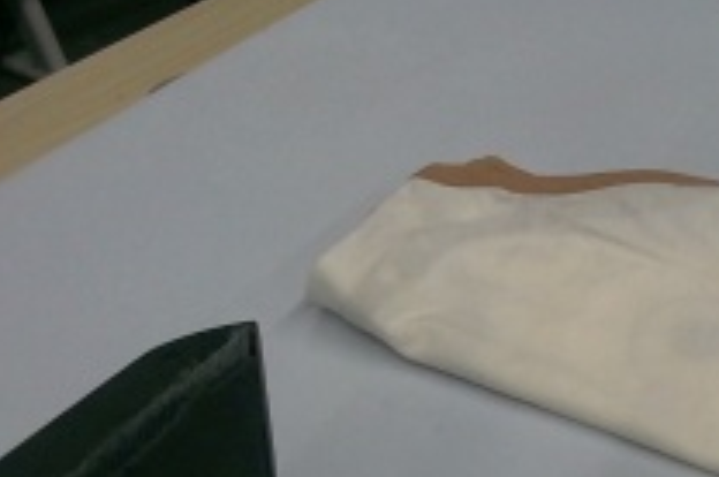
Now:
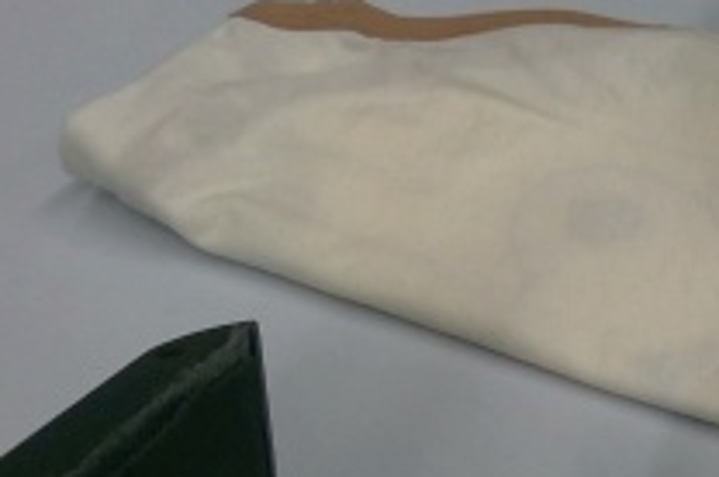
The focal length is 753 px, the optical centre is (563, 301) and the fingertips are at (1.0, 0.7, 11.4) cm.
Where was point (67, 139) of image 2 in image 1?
[315, 275]
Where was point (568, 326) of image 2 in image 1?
[679, 421]
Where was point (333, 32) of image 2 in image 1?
[486, 188]
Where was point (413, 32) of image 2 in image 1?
[545, 188]
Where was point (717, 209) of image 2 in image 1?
out of view
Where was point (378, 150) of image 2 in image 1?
[527, 283]
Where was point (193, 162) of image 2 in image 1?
[400, 292]
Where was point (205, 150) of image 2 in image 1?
[407, 282]
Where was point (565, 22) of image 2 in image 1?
[661, 181]
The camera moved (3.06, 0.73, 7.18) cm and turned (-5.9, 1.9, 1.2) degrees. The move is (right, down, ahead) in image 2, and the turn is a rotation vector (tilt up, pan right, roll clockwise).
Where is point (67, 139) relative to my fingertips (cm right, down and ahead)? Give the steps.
In image 1: (315, 275)
Lens distortion: small
With the camera's turn undone = (315, 275) rotated by (5.9, -1.9, -1.2) degrees = (283, 202)
Shift in x = 283 - 67 = 216 px
Pixels from centre = 283 - 563 = -280 px
Depth = (focal length * move right - pixels from centre * move ahead) / shift = (753 * 3.06 - (-280) * 7.18) / 216 = (2304.18 - (-2010.4)) / 216 = 4314.58 / 216 = 20.0 cm
Right of the camera = (x - centre x) * depth / focal length = (67 - 563) * 20.0 / 753 = -13.2 cm
Down from the camera = (y - centre y) * depth / focal length = (139 - 301) * 20.0 / 753 = -4.3 cm
From the fingertips = (right, down, depth) - fingertips = (-13.2, -4.3, 20.0) - (1.0, 0.7, 11.4) = (-14.2, -5.0, 8.6) cm
Between the fingers? no
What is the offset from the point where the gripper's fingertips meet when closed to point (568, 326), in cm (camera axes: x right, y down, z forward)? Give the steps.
In image 1: (679, 421)
Lens distortion: small
With the camera's turn undone = (679, 421) rotated by (5.9, -1.9, -1.2) degrees = (654, 340)
Shift in x = 654 - 568 = 86 px
Pixels from centre = 654 - 563 = 91 px
Depth = (focal length * move right - pixels from centre * move ahead) / shift = (753 * 3.06 - 91 * 7.18) / 86 = (2304.18 - 653.38) / 86 = 1650.8 / 86 = 19.2 cm
Right of the camera = (x - centre x) * depth / focal length = (568 - 563) * 19.2 / 753 = 0.1 cm
Down from the camera = (y - centre y) * depth / focal length = (326 - 301) * 19.2 / 753 = 0.6 cm
From the fingertips = (right, down, depth) - fingertips = (0.1, 0.6, 19.2) - (1.0, 0.7, 11.4) = (-0.9, -0.1, 7.8) cm
Between the fingers? no
